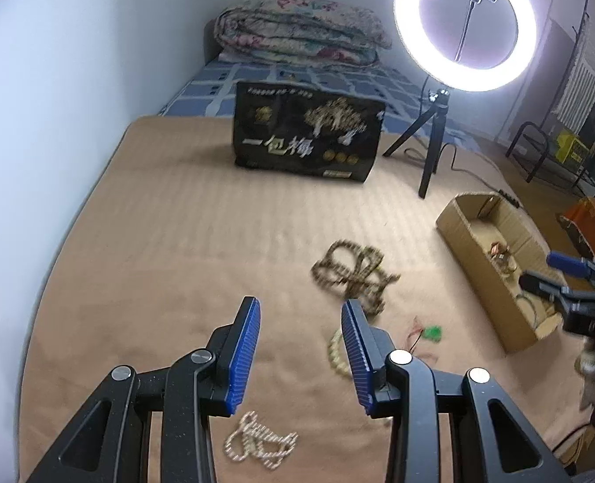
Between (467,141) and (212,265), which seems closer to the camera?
(212,265)

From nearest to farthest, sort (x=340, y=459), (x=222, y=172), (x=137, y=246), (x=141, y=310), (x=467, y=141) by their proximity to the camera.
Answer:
1. (x=340, y=459)
2. (x=141, y=310)
3. (x=137, y=246)
4. (x=222, y=172)
5. (x=467, y=141)

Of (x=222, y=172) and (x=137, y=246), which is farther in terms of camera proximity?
(x=222, y=172)

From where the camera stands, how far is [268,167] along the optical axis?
44.8cm

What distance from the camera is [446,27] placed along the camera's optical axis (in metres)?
0.281

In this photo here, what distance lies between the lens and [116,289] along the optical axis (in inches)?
10.73

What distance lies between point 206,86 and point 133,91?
0.345 meters

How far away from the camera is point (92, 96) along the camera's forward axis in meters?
0.315

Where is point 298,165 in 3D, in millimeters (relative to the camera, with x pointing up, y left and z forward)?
(127, -2, 441)

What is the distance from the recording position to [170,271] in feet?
0.994

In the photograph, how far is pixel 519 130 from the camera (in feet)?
4.669

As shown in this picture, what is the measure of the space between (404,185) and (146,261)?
1.494 ft

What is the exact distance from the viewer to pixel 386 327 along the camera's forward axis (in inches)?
11.62

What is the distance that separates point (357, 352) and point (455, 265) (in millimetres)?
362

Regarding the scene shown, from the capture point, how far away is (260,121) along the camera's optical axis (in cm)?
39.4

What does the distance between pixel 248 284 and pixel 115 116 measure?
17.31 inches

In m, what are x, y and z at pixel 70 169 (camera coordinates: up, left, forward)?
(0.112, 0.359, 0.304)

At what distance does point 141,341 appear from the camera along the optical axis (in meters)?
0.243

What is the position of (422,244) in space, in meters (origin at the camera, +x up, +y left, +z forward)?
(-0.005, -0.194, 0.389)

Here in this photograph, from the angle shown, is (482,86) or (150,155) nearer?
(482,86)

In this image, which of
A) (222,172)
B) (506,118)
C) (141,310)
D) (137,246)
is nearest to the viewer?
(141,310)

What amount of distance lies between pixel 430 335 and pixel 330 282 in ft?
0.476

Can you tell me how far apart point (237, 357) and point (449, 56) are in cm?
49.0
